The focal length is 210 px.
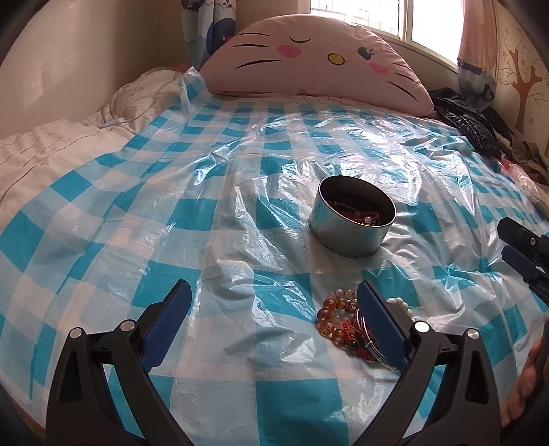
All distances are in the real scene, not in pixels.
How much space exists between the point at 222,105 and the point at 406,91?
0.79 meters

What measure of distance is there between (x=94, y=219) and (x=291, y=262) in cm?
23.2

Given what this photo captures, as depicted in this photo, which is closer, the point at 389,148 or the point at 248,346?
the point at 248,346

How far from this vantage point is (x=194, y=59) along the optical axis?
656mm

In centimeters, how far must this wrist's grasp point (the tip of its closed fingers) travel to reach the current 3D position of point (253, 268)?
6.7

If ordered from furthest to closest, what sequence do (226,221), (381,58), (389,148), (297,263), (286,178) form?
(381,58), (389,148), (286,178), (226,221), (297,263)

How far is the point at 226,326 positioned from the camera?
14.3 centimetres

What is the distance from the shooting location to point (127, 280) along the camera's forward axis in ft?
0.51

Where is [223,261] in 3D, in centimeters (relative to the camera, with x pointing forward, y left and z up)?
(19.9, 4.8, -3.6)

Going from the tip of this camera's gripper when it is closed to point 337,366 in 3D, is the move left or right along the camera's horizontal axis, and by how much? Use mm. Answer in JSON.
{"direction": "right", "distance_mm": 45}

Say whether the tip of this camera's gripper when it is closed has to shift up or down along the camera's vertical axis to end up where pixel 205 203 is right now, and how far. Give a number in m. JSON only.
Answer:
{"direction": "up", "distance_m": 0.061}

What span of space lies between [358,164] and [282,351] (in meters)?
0.35

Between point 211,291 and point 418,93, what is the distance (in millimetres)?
1093

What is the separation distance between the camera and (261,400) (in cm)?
9.6

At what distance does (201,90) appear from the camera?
0.61 metres

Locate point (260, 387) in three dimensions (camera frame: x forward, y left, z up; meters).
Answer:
(0.103, 0.008, -0.103)

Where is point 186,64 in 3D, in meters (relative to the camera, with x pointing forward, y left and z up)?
(0.690, 0.388, 0.714)

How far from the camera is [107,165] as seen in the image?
0.848ft

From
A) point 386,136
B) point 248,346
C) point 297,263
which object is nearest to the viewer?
point 248,346

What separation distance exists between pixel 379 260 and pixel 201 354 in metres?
0.20

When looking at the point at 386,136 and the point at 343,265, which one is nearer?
the point at 343,265

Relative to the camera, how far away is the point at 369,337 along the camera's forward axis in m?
0.14

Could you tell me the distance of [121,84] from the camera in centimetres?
57.5

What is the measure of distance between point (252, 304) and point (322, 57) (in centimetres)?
91.8

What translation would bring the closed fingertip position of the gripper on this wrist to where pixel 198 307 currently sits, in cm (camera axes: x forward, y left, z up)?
(3.0, 6.2, -3.6)

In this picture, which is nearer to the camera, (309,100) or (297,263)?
(297,263)

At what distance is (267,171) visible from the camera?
0.32 m
